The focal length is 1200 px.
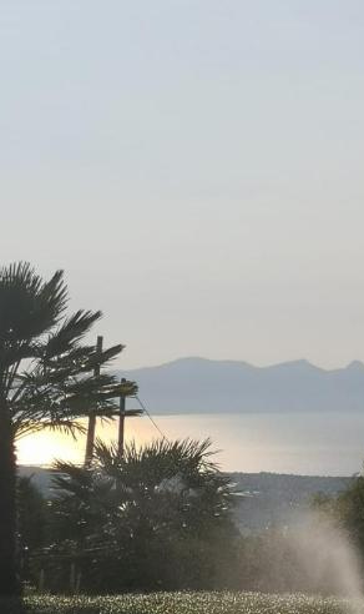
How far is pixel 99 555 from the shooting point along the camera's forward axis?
87.6 ft

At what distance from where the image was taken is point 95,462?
29775 mm

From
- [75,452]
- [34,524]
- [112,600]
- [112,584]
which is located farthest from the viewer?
[34,524]

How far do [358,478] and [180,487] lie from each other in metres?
8.41

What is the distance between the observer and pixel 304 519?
35.4 metres

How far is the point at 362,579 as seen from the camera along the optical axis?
27.6m

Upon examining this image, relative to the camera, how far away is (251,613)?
53.1ft

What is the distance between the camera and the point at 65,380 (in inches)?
807

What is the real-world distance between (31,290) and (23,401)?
1.96 meters

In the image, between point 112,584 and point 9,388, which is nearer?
point 9,388

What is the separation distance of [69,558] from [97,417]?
6.71 m

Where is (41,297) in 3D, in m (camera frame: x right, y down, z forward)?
(-2.43, -0.16, 20.79)

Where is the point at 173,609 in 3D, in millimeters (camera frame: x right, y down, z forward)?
(-115, 4288, 16897)

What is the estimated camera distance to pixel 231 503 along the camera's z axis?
2807 centimetres

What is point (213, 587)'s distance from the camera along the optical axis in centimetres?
2620

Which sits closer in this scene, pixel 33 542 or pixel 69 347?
pixel 69 347

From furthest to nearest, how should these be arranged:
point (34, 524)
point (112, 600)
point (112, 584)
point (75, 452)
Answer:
1. point (34, 524)
2. point (75, 452)
3. point (112, 584)
4. point (112, 600)

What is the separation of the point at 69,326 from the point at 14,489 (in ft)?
9.73

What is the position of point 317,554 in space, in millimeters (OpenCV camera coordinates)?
(3398, 6222, 30013)

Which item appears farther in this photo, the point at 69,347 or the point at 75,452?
the point at 75,452

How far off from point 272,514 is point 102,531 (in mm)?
11580

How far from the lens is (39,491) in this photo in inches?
2210

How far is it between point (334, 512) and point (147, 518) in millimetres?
8709
